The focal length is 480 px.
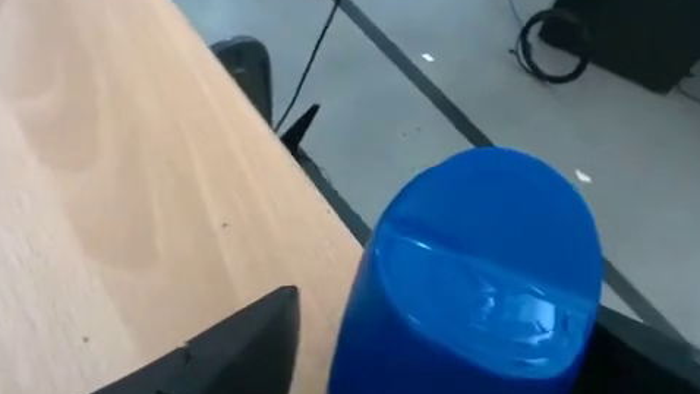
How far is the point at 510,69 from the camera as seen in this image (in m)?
1.810

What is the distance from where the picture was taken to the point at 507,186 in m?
0.086

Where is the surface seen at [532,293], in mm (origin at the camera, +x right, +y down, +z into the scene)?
(30, 16, 76)

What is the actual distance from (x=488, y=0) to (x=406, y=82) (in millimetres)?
710

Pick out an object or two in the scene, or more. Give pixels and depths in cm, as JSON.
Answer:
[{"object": "blue-topped bottle", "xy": [481, 286], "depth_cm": 7.6}]

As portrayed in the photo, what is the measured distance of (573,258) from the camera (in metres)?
0.080

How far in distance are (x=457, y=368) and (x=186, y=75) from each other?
0.189 meters

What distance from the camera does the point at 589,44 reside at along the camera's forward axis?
1.801 metres

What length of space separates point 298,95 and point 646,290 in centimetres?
122.6

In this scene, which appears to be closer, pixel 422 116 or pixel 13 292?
pixel 13 292

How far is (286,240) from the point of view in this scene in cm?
17.6

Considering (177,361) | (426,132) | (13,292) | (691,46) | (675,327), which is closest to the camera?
(177,361)

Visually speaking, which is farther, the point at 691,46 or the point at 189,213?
the point at 691,46

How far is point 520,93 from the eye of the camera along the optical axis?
1739 mm

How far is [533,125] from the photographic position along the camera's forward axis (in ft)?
5.417

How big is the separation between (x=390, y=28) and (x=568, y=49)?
28.48 inches

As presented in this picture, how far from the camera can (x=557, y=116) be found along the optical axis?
1698 mm

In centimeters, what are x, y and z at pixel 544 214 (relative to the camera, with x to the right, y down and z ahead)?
(3.5, 0.3, 8.3)
